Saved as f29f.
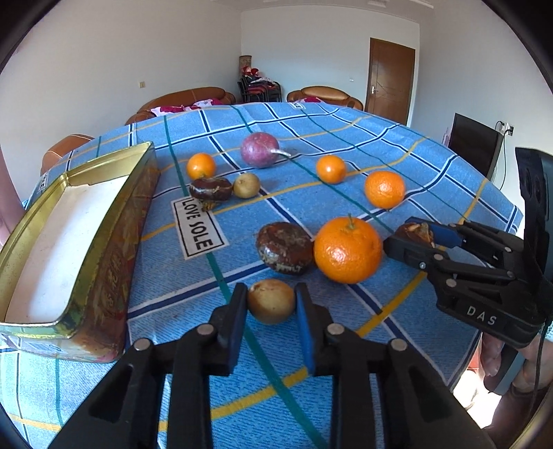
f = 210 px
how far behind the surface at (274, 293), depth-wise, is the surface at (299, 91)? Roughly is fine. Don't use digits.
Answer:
three hundred centimetres
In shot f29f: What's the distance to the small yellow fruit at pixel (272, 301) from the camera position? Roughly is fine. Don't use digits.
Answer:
ten centimetres
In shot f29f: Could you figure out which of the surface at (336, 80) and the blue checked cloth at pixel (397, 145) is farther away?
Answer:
the surface at (336, 80)
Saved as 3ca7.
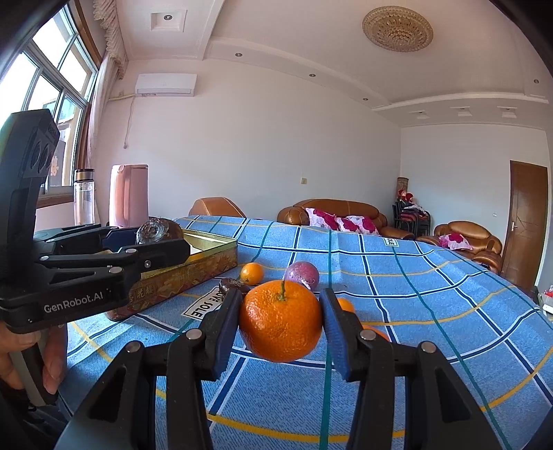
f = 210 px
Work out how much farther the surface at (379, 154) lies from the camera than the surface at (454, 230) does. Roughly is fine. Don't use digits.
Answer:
ninety-nine centimetres
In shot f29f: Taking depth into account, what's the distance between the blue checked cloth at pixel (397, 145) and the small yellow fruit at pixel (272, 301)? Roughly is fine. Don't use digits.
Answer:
thirty-nine centimetres
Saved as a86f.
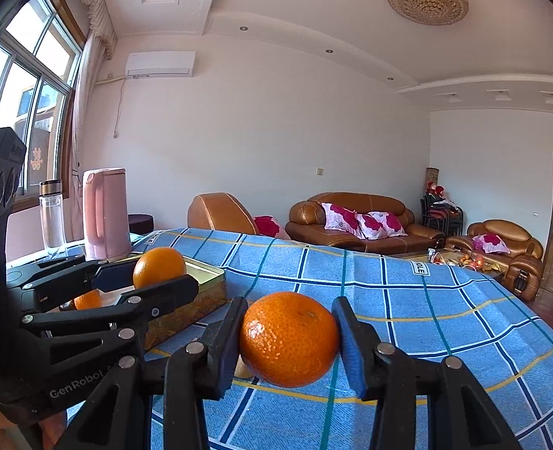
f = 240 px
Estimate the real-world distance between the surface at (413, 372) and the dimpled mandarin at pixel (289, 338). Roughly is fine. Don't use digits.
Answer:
five centimetres
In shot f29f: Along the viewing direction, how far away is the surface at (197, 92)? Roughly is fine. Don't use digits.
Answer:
two hundred forty-six centimetres
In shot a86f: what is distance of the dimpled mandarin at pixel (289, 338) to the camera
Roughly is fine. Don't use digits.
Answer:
eight centimetres
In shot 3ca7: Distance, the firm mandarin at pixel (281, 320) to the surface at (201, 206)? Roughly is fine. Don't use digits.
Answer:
one hundred sixty-five centimetres
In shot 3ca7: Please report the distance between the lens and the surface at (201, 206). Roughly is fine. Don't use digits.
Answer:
one hundred fifty-nine centimetres
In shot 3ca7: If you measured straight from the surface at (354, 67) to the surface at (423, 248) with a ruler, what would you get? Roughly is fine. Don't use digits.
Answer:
three hundred eleven centimetres
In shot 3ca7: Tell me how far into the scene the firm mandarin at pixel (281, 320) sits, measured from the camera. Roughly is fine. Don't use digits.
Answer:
nine centimetres
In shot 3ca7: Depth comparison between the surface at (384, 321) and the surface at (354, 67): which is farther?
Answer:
the surface at (354, 67)
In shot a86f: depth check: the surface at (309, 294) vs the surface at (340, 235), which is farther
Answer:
the surface at (340, 235)
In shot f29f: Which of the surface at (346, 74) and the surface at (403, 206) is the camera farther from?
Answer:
the surface at (346, 74)
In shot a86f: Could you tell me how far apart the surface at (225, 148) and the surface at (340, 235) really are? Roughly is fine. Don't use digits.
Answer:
one hundred fifty-four centimetres
